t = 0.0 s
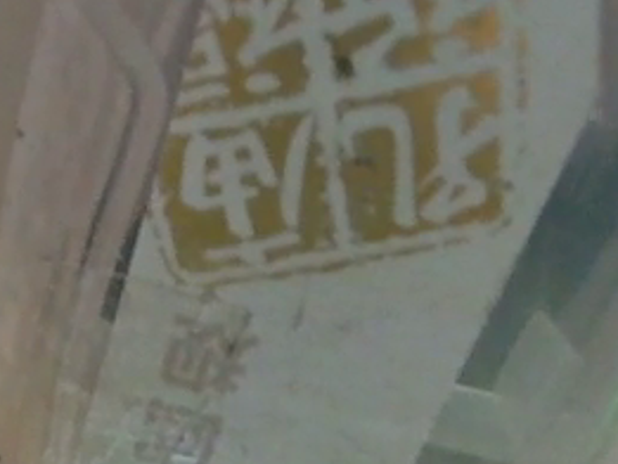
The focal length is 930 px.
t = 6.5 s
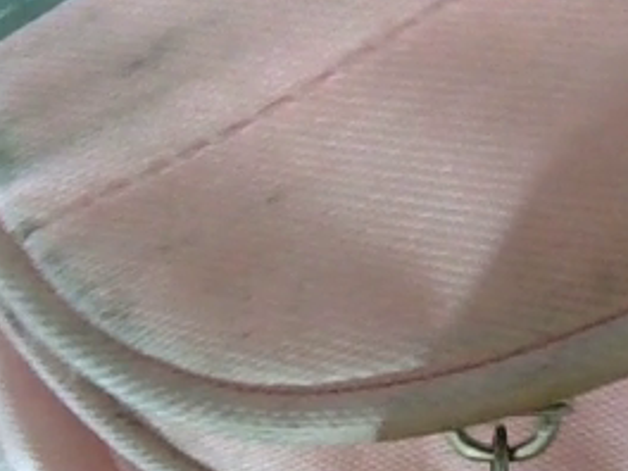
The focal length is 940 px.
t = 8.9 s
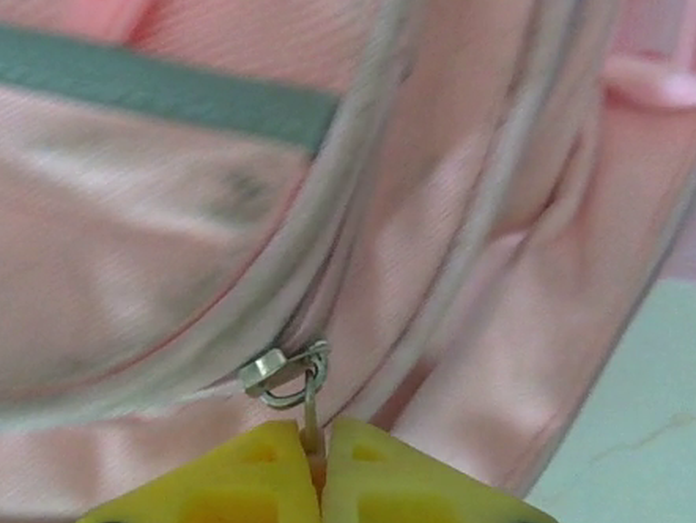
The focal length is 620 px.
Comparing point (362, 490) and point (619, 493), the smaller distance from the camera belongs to point (362, 490).
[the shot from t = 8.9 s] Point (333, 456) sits 3.2 inches from the camera.
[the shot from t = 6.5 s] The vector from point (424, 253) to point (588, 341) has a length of 0.7 inches.
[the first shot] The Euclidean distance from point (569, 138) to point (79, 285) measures 1.4 inches.
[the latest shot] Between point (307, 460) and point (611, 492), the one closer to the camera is point (307, 460).
